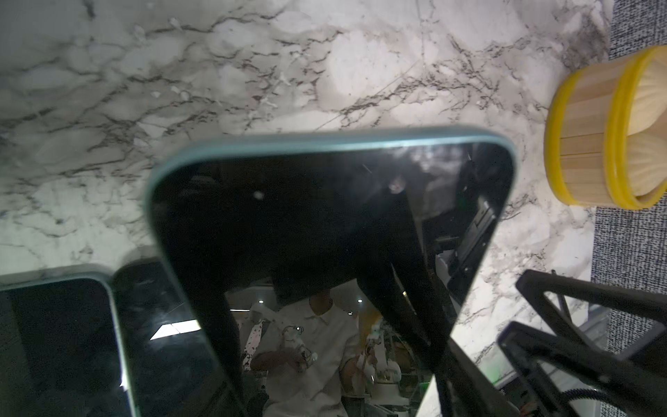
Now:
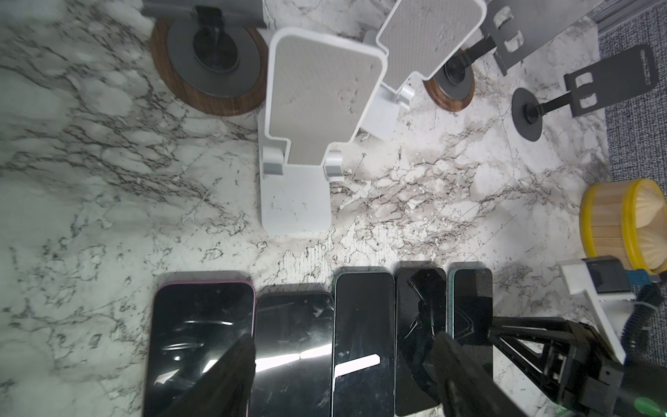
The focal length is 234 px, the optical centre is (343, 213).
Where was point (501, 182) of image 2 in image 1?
[394, 70]
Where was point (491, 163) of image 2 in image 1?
[370, 30]
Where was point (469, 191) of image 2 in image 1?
[315, 92]
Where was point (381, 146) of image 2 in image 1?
out of view
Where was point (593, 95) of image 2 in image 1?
out of view
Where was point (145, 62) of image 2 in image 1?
out of view
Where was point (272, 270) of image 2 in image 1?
out of view
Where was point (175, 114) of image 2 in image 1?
out of view
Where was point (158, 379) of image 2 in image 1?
out of view
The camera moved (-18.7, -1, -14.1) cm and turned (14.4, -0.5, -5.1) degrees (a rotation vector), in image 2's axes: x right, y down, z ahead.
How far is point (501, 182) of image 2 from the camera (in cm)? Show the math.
Match in image 1: (394, 70)
Lens distortion: small, but non-square pixels can throw off triangulation
Estimated depth ≈ 35.0 cm
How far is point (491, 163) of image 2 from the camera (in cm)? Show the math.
Match in image 1: (370, 30)
Lens distortion: small, but non-square pixels can throw off triangulation
Estimated depth ≈ 34.4 cm
